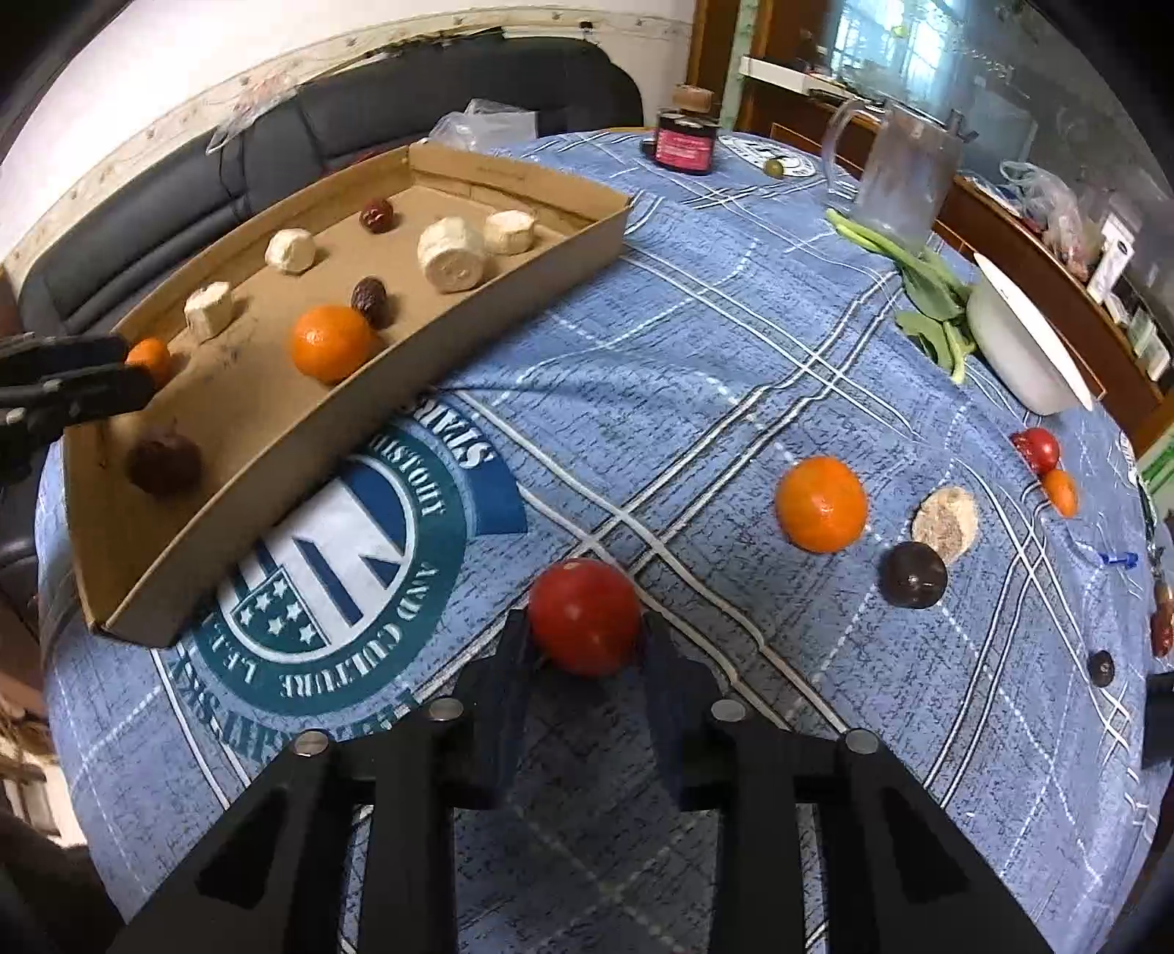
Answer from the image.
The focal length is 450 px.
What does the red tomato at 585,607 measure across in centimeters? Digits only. 2.8
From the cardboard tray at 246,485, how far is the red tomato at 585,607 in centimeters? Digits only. 11.1
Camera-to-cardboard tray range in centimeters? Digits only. 11.4
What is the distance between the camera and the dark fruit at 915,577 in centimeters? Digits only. 12.4
